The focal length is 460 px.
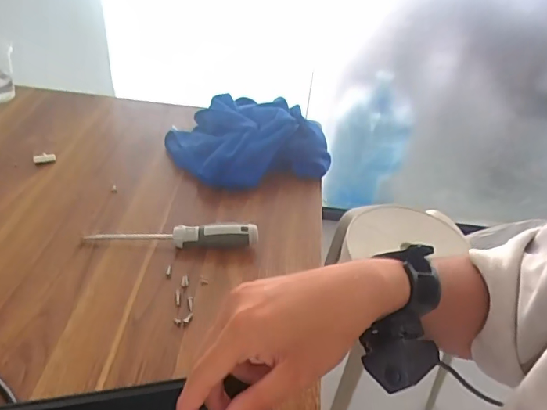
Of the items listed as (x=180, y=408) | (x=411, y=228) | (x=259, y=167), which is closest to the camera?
(x=180, y=408)

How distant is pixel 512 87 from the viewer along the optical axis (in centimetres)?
138.6

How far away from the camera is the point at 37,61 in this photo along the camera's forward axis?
1.157 m

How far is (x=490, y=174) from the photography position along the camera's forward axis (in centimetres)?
158.9

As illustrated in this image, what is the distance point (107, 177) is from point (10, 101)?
0.995 feet

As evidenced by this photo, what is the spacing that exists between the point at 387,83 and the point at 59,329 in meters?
1.274

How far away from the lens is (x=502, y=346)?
358mm

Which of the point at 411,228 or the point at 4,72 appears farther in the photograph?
the point at 411,228

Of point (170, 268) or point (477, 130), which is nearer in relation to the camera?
point (170, 268)

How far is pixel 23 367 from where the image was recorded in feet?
1.202

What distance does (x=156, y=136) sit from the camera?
0.663 metres

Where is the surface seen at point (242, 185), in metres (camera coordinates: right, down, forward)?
(-0.038, -0.024, 0.571)

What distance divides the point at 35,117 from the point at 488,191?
4.802ft

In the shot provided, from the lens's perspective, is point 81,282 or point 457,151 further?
point 457,151

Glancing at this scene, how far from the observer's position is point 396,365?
1.008ft

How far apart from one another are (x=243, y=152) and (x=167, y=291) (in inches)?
8.07

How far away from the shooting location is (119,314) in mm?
414

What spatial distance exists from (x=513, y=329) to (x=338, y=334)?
15.8 cm

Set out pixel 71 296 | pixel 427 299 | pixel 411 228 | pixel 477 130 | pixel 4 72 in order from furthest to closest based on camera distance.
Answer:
pixel 477 130 > pixel 411 228 > pixel 4 72 > pixel 71 296 > pixel 427 299

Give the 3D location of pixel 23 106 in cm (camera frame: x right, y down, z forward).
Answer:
(-40.5, -16.0, 72.3)

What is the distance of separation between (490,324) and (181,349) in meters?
0.250

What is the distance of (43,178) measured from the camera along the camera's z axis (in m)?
0.572

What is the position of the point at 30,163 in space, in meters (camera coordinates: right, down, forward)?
(-0.319, -0.054, 0.586)
